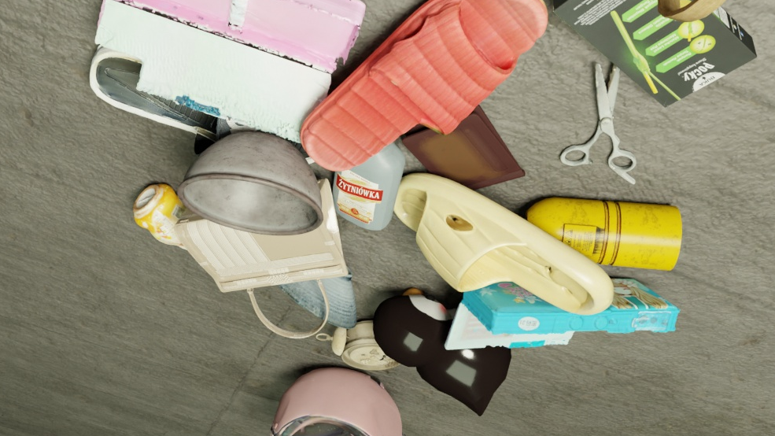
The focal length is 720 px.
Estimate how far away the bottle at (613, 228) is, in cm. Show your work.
Opposite edges: (526, 219), (682, 233)
True size across the line of sight ~ 16.8 cm
Size in pixels = sqrt((682 - 526)**2 + (233 - 219)**2) = 157 px
Depth = focal length * true size / size in pixels = 720 * 16.8 / 157 = 77.0 cm
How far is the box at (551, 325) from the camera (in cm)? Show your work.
Opposite edges: (453, 319), (679, 310)
True size across the line of sight ~ 27.0 cm
Size in pixels = sqrt((679 - 453)**2 + (319 - 310)**2) = 226 px
Depth = focal length * true size / size in pixels = 720 * 27.0 / 226 = 86.0 cm
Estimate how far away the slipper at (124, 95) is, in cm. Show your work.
Opposite edges: (97, 46), (237, 130)
True size across the line of sight ~ 17.3 cm
Size in pixels = sqrt((237 - 97)**2 + (130 - 46)**2) = 163 px
Depth = focal length * true size / size in pixels = 720 * 17.3 / 163 = 76.4 cm
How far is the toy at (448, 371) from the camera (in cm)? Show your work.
Opposite edges: (379, 304), (500, 385)
True size across the line of sight ~ 19.7 cm
Size in pixels = sqrt((500 - 379)**2 + (385 - 304)**2) = 146 px
Depth = focal length * true size / size in pixels = 720 * 19.7 / 146 = 97.2 cm
